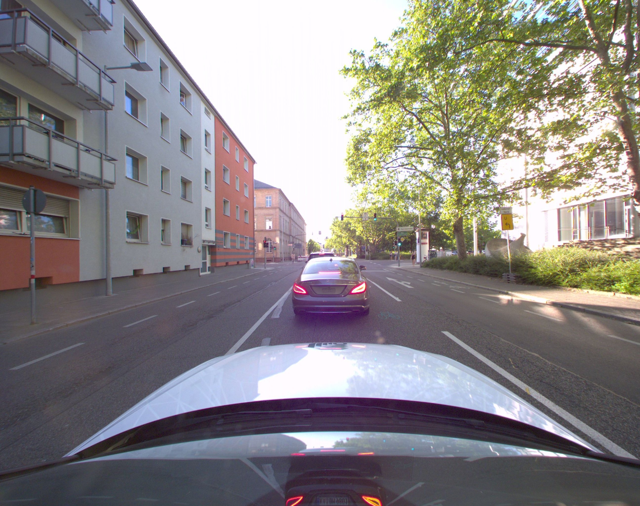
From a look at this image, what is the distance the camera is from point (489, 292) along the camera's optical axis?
9269 mm

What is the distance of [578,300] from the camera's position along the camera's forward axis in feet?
23.3

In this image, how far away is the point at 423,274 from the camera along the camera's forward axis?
55.9 feet

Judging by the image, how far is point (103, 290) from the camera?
922cm

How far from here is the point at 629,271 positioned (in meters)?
7.15

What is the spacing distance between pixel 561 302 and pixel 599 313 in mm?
1039

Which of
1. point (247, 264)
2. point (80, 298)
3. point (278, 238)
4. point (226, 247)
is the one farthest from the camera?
point (278, 238)

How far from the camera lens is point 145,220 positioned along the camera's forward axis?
11.4 meters

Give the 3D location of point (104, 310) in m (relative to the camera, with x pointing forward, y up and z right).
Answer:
(7.00, -1.70, -6.44)

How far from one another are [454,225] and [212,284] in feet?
53.3

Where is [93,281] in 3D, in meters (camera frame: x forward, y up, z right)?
(8.91, -1.10, -8.59)

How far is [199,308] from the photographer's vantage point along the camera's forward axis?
720cm

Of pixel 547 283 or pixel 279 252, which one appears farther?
pixel 279 252

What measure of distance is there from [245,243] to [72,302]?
1819 centimetres

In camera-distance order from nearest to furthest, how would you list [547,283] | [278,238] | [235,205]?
[547,283] → [235,205] → [278,238]

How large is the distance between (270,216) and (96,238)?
36482 millimetres

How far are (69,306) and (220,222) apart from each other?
41.3 ft

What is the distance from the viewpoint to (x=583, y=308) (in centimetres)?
636

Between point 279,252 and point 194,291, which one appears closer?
point 194,291

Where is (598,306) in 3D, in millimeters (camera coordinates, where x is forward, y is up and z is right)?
(6388, -1435, 7307)

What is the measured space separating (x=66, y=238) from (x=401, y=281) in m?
13.7

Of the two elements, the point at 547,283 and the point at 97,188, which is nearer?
the point at 97,188

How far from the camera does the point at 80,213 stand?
8.30 m
